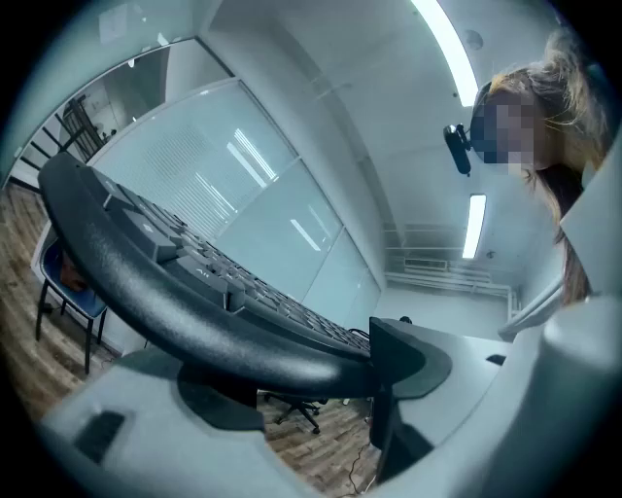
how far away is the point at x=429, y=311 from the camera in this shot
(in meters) 1.411 m
